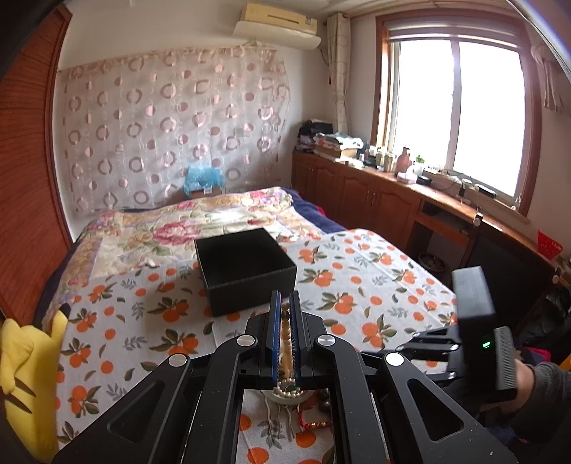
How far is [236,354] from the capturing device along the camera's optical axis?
6.8 cm

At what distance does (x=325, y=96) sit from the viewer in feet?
6.700

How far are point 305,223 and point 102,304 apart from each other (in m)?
1.052

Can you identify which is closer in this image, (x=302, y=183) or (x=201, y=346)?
(x=201, y=346)

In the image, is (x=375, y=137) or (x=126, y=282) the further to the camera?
(x=375, y=137)

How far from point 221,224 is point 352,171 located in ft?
3.578

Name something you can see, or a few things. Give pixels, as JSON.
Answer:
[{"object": "yellow plush toy", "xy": [25, 375]}]

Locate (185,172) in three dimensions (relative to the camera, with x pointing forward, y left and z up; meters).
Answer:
(1.852, 0.940, 0.668)

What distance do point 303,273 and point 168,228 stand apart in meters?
0.963

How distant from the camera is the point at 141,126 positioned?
4.631 ft

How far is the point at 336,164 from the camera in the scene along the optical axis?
5.724 feet

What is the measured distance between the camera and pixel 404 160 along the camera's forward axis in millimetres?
1396

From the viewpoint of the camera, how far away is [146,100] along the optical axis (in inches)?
51.78

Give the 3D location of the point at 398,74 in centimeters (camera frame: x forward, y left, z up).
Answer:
(138.6, -105.3, 156.3)

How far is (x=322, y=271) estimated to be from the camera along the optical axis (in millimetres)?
392

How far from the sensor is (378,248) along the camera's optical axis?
0.473 metres

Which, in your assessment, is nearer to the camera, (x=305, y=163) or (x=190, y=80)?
(x=190, y=80)

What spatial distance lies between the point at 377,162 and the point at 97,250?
206.3 centimetres
